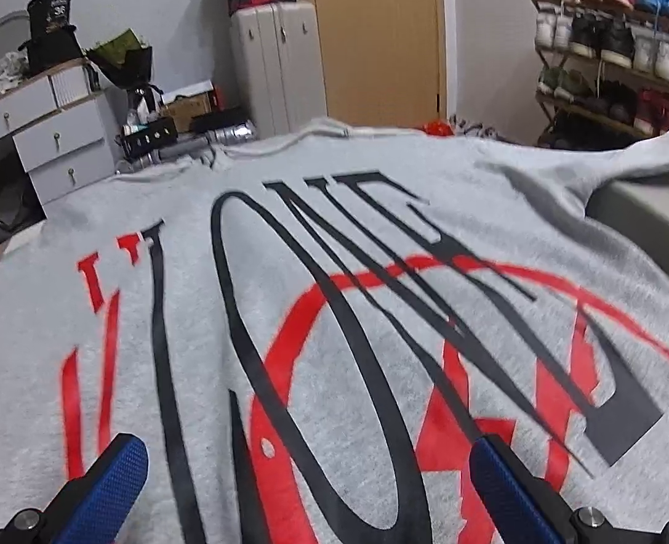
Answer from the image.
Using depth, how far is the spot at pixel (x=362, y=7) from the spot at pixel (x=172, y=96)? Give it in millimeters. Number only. 982
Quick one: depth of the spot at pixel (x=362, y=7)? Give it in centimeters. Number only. 153.7
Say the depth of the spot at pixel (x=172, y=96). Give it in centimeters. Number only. 136.7
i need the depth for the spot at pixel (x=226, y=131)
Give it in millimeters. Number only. 1088
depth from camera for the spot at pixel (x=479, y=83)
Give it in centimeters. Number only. 170.1
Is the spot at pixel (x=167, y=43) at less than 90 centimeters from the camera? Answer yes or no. No.
